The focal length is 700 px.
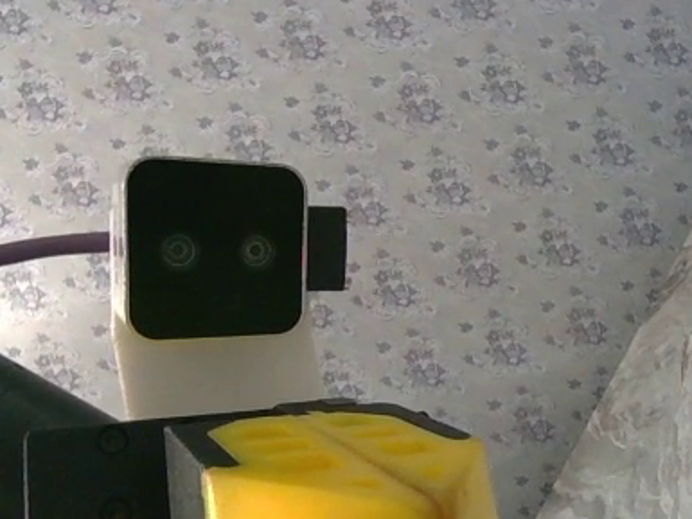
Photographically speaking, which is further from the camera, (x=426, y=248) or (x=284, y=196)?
(x=426, y=248)

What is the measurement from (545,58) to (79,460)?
0.66 metres

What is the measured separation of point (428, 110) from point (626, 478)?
394mm

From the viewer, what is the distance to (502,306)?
703 millimetres

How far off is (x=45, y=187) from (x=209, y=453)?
0.67m

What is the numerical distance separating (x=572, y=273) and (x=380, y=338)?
8.16 inches

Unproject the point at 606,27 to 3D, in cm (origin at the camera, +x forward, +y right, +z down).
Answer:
(69.9, 26.3, -23.4)

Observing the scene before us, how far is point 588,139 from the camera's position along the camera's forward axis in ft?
2.30

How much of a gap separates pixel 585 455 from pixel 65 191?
56.0 cm

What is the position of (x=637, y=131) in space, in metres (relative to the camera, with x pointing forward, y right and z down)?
(0.698, 0.297, -0.131)

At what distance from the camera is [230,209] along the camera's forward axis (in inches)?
6.55

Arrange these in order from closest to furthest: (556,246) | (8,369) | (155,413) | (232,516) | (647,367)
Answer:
(232,516), (155,413), (8,369), (647,367), (556,246)

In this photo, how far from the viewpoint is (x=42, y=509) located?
0.469ft

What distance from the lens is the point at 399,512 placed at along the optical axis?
0.09 meters

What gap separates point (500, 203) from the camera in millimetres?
704

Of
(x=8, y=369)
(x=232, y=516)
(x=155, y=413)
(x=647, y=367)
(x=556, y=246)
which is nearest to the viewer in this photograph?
(x=232, y=516)

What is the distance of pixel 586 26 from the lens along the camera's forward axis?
2.297 ft

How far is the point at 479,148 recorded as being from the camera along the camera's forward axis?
0.70 metres

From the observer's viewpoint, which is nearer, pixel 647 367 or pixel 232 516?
pixel 232 516

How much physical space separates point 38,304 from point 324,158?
31.7cm

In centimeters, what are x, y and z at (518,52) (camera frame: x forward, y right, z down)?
(70.4, 17.4, -20.7)

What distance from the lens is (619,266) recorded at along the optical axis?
69.7cm

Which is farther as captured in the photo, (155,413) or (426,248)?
(426,248)
